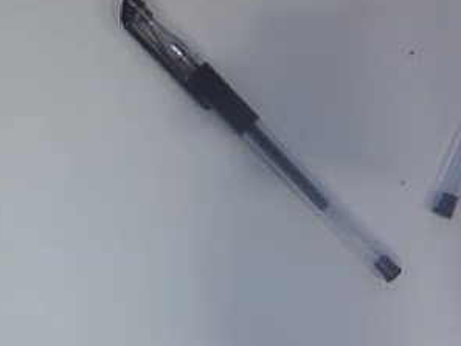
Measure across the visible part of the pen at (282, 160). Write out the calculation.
Real size ≈ 15.1 cm
Edges: (123, 1), (397, 275)
Apparent size = sqrt((397 - 123)^2 + (275 - 1)^2) = 387 px
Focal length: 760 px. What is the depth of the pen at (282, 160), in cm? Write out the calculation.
Depth = focal length * real size / apparent size = 760 * 15.1 / 387 = 29.7 cm
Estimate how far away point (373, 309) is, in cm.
30.9
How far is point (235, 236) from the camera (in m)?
0.30
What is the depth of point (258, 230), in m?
0.30
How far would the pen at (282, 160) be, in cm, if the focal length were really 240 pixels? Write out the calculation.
Depth = focal length * real size / apparent size = 240 * 15.1 / 387 = 9.4 cm
